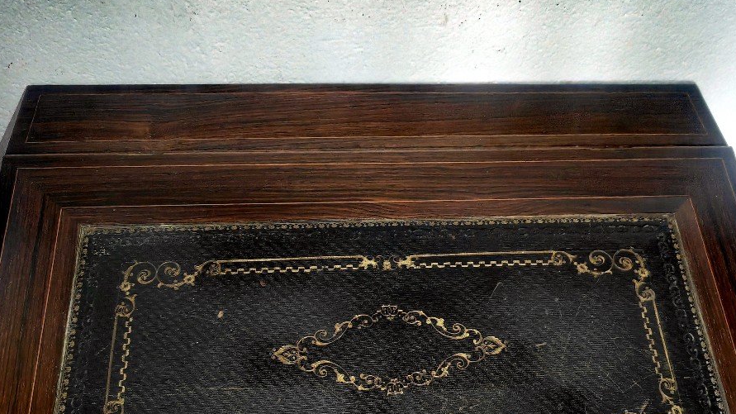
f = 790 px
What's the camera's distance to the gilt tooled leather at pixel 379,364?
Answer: 36.6 cm
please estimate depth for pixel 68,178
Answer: 39.7 cm
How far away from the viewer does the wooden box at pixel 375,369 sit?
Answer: 36.5 cm
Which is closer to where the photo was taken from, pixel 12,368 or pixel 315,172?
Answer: pixel 12,368
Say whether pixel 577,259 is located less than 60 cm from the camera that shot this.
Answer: yes
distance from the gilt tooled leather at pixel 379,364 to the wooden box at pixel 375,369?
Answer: 0.3 cm
